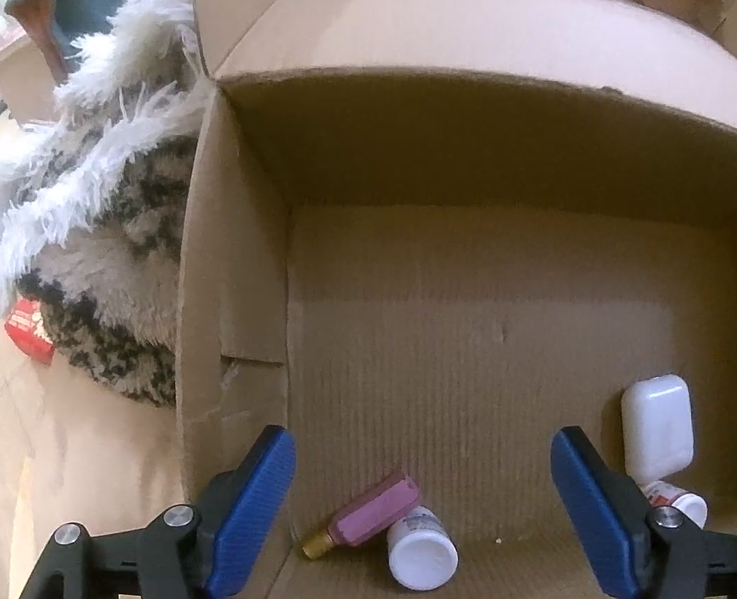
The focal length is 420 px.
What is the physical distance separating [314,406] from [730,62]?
306 millimetres

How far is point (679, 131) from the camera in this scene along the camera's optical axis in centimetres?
11.3

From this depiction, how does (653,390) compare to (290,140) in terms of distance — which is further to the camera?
(653,390)

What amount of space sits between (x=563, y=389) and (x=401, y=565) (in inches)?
4.56

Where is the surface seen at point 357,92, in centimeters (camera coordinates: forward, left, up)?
(11.9, 0.5, 6.3)

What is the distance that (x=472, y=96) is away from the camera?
0.117 m

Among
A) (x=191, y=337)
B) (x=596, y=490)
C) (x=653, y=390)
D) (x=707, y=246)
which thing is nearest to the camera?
(x=596, y=490)

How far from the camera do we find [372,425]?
19.4 centimetres

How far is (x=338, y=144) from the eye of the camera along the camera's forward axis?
150mm

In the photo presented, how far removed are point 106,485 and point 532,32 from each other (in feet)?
1.010

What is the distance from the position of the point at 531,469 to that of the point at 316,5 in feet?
0.773

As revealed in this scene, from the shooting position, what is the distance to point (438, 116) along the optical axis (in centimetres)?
13.0

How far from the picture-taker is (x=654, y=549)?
5.6 centimetres

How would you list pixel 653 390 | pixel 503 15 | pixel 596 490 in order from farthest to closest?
pixel 653 390
pixel 503 15
pixel 596 490

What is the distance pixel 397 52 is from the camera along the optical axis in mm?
116

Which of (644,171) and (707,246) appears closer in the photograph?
(644,171)

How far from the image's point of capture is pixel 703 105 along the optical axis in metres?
0.109

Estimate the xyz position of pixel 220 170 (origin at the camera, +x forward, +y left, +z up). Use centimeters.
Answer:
(12.1, 4.6, 4.0)

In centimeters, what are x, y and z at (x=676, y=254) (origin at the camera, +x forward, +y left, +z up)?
(19.8, -17.7, 2.8)

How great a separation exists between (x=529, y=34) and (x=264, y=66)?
9.6 cm

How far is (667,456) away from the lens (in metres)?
0.163

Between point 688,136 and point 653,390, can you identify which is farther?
point 653,390

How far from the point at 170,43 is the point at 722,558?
285 millimetres
